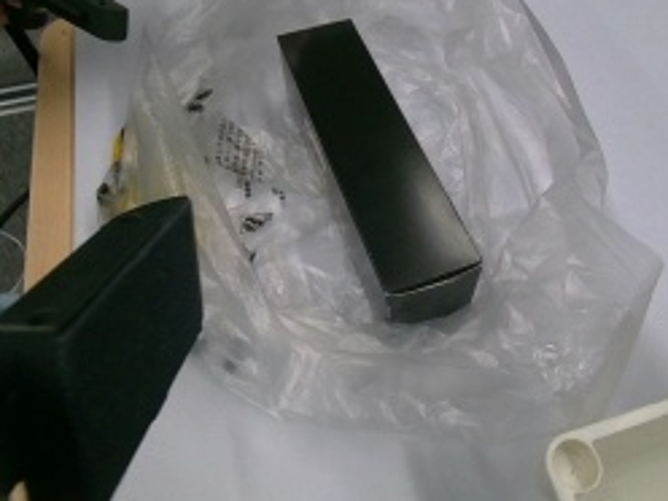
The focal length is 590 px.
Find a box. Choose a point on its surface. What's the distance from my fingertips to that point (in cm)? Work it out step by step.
Where the fingertips would meet: pixel (433, 214), depth ≈ 11.2 cm
Box: pixel (375, 165), depth ≈ 29.6 cm
Ahead = object depth − fingertip depth = 29.6 − 11.2 = 18.4 cm
Right of the fingertips ≈ -1.4 cm
Down from the fingertips ≈ -1.4 cm
Total distance = √(ahead² + right² + down²) = √(18.4² + (-1.4)² + (-1.4)²) = 18.5 cm
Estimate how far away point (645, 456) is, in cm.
27.0
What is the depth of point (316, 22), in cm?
37.1
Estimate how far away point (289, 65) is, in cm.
33.9
